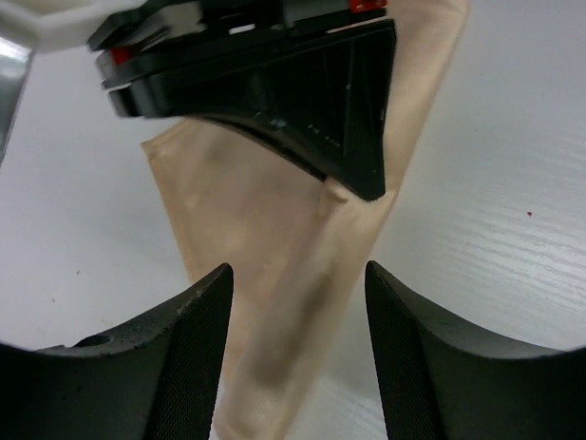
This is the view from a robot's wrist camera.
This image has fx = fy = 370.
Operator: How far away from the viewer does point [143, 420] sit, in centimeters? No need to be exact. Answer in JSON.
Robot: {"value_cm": 7}
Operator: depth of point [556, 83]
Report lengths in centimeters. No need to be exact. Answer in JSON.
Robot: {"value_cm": 18}
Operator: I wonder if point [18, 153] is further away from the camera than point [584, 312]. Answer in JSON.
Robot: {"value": true}
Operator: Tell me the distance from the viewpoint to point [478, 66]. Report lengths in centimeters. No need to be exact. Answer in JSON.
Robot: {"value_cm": 20}
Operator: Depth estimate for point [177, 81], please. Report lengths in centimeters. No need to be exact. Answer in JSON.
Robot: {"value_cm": 10}
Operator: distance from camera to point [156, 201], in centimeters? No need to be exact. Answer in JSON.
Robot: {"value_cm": 26}
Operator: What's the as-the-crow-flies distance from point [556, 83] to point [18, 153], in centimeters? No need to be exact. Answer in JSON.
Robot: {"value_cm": 39}
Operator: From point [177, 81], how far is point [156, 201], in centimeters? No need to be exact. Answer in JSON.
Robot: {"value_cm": 17}
